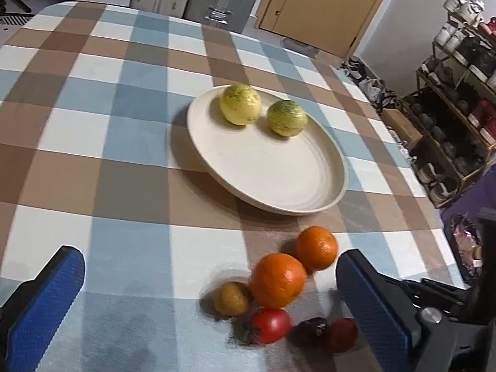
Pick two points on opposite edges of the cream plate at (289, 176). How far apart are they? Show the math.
Actual span ≈ 22.2 cm
Edge pixels: (190, 103), (339, 198)
Apparent span = √((339 − 190)² + (198 − 103)²) = 177 px
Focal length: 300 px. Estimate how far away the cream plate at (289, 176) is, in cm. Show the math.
Depth = focal length × actual span ÷ apparent span = 300 × 22.2 ÷ 177 = 37.6 cm
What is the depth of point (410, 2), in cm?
202.0
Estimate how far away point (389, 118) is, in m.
1.605
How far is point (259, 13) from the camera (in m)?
2.305
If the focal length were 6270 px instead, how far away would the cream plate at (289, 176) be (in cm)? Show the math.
Depth = focal length × actual span ÷ apparent span = 6270 × 22.2 ÷ 177 = 786.4 cm
